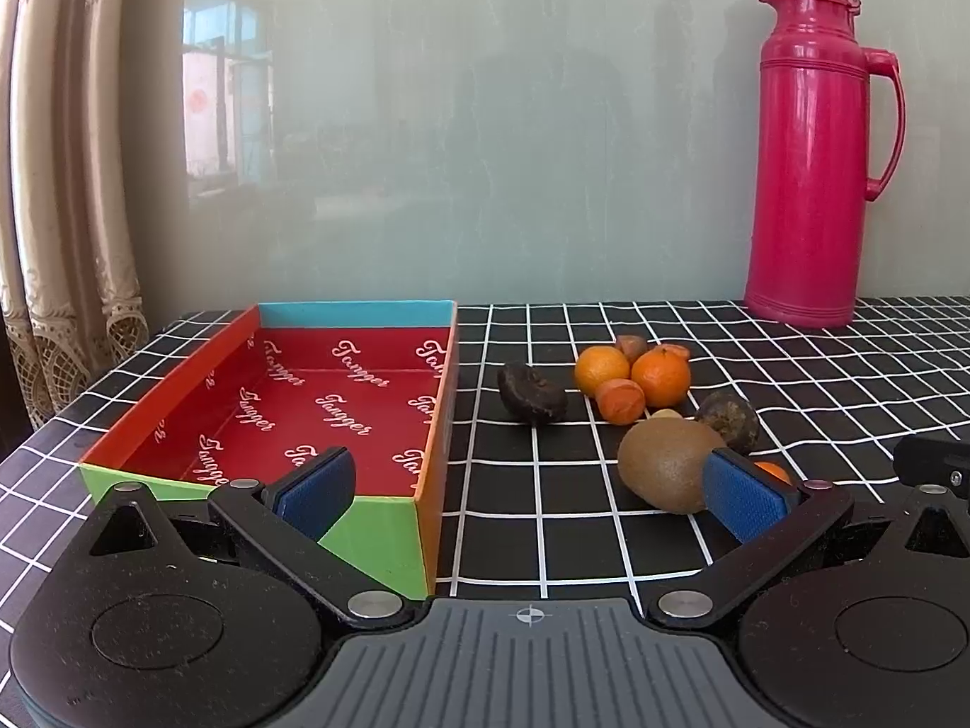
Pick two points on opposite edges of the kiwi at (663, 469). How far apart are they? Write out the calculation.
Actual span: about 4.6 cm
Edge pixels: (652, 505), (679, 418)
Span in the image = sqrt((679 - 652)^2 + (505 - 418)^2) = 91 px
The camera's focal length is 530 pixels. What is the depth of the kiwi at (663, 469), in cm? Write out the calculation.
Depth = focal length * actual span / span in the image = 530 * 4.6 / 91 = 26.8 cm
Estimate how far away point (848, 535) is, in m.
0.078
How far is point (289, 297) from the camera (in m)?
0.603
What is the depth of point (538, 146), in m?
0.561
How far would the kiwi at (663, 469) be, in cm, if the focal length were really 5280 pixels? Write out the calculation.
Depth = focal length * actual span / span in the image = 5280 * 4.6 / 91 = 266.9 cm
